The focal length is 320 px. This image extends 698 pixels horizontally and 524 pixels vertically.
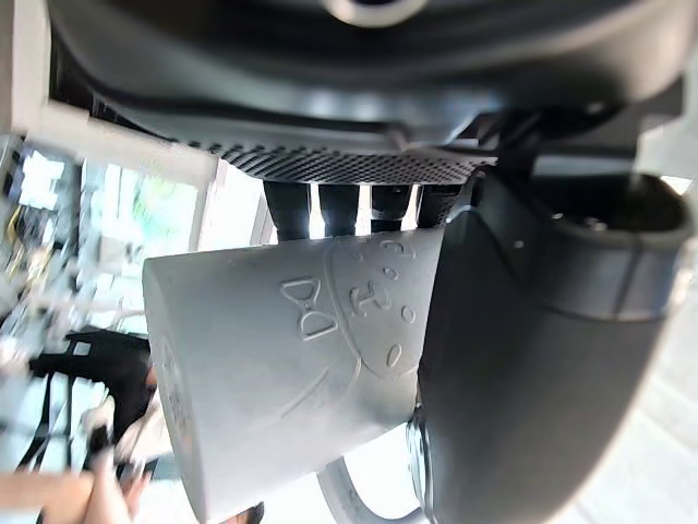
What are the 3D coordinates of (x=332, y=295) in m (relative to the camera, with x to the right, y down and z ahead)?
(-0.009, 0.005, 0.091)

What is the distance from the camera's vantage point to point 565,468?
2.36 inches

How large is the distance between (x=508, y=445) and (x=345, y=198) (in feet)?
0.297

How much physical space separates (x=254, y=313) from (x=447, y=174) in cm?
6.1

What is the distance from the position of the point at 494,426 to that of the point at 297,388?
4.5 centimetres

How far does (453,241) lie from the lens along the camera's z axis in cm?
6.0

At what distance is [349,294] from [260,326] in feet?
0.085

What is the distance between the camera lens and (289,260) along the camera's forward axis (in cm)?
9.2

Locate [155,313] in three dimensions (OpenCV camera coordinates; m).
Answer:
(-0.055, 0.010, 0.085)

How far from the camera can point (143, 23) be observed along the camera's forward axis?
0.130ft

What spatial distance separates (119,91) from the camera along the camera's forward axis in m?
0.048

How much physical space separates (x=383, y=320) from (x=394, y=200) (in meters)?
0.052

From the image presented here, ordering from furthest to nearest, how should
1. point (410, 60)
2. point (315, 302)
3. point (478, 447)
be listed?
point (315, 302)
point (478, 447)
point (410, 60)

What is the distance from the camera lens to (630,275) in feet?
0.142

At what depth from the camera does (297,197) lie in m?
0.125

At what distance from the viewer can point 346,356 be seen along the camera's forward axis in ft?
0.282

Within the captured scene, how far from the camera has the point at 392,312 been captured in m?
0.095

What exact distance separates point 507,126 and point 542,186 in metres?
0.011

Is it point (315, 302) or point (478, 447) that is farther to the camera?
point (315, 302)

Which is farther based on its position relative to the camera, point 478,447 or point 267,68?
point 478,447

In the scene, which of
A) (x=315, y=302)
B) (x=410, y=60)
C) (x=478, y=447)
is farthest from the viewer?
(x=315, y=302)

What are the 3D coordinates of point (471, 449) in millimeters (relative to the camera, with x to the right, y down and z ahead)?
(22, 35, 66)

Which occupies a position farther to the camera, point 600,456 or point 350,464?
point 350,464
